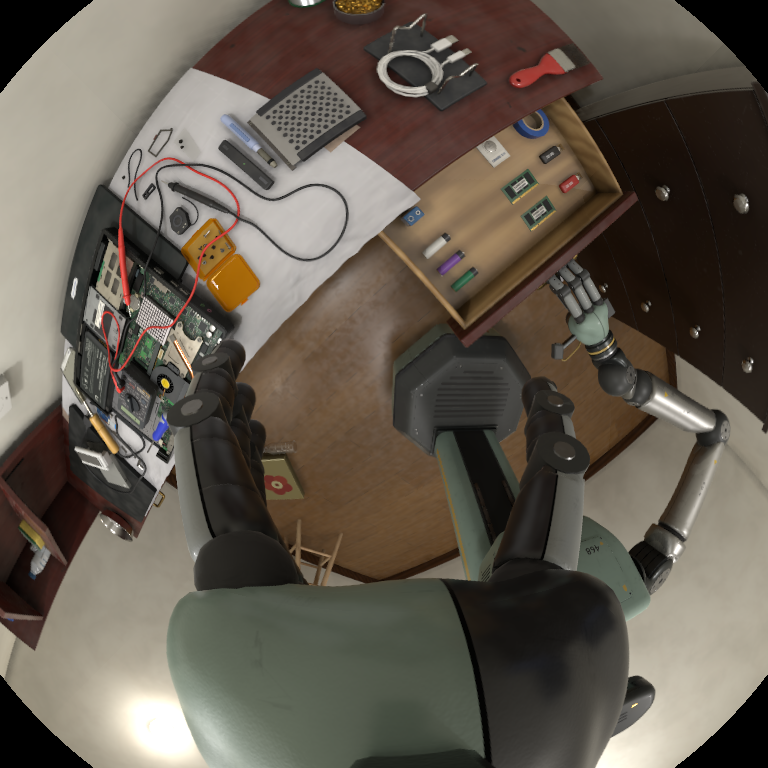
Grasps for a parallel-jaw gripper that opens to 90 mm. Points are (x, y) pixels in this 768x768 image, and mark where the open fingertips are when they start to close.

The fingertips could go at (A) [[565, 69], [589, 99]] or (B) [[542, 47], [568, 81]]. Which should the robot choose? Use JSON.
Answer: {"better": "B", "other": "finger_hits_object"}

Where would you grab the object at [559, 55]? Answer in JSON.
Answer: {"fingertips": [[533, 51], [562, 83]]}

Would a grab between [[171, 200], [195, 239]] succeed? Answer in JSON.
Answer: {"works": true}

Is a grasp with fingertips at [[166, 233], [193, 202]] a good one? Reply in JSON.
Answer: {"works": false, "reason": "blocked"}

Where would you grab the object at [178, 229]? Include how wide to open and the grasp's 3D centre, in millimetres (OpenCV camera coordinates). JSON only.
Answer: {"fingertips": [[172, 197], [190, 244]], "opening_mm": 75, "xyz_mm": [-257, -206, 263]}

